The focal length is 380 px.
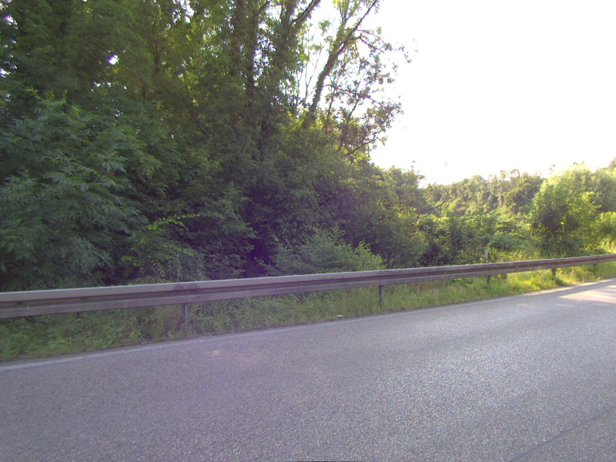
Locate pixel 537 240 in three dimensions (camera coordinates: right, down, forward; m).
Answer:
(11.22, 0.44, 18.05)

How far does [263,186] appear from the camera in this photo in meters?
15.8

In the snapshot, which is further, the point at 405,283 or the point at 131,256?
the point at 405,283

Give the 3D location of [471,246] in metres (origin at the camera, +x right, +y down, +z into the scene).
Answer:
(8.42, 0.79, 19.08)

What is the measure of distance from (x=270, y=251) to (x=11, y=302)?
10.3m

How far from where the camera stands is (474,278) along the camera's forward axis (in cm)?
1036

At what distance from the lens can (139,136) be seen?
31.4ft

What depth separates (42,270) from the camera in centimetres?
582

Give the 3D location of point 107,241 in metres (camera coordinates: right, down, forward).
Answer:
(-4.49, 0.23, 8.74)

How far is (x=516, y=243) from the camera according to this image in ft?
56.8

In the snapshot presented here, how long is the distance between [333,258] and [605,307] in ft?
22.3

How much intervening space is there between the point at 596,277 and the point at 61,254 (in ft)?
51.5

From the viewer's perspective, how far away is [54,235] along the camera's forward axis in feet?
22.6

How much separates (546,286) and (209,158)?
1162 cm

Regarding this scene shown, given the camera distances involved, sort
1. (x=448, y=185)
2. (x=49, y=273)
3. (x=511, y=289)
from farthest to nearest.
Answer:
1. (x=448, y=185)
2. (x=511, y=289)
3. (x=49, y=273)

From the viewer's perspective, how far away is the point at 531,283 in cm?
1079

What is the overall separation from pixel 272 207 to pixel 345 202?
321 centimetres

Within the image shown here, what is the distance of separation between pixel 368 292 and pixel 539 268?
7.92 m

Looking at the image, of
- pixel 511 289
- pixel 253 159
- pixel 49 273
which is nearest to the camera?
pixel 49 273

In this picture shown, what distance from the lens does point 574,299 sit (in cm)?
852

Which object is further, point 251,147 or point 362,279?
point 251,147

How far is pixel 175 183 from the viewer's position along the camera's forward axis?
15302mm

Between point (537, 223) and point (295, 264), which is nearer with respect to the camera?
point (295, 264)
